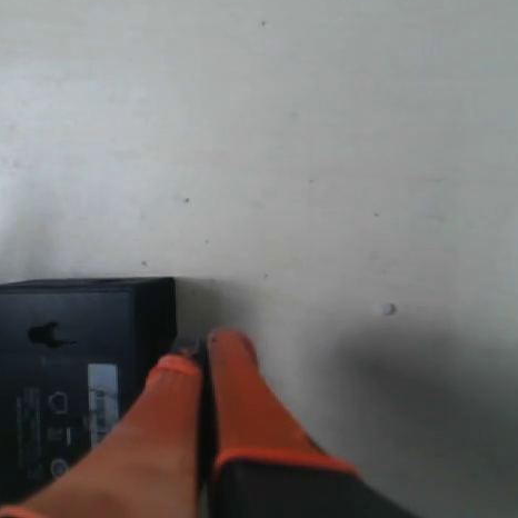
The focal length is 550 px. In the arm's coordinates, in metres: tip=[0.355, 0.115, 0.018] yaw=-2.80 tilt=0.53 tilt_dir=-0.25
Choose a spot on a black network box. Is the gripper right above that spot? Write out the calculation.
Black network box: at (72, 346)
Where the gripper would land: (259, 336)
Gap right in the image ≈ -0.039 m
Gap up in the image ≈ 0.000 m
Image right, in the arm's axes = (cos(yaw), sin(yaw)) = (cos(-2.80), sin(-2.80)) = (-0.942, -0.335)
Image up, in the arm's axes = (-sin(yaw), cos(yaw)) = (0.335, -0.942)
Move = gap right × image right + gap up × image up = -0.039 × (-0.942, -0.335) + 0.000 × (0.335, -0.942) = (0.037, 0.013) m
New position = tip + move = (0.355, 0.115) + (0.037, 0.013) = (0.392, 0.128) m
Length of the move = √(0.037² + 0.013²) = 0.039 m
Lined up (within 0.02 m)? 0.039 ≥ 0.02, so no
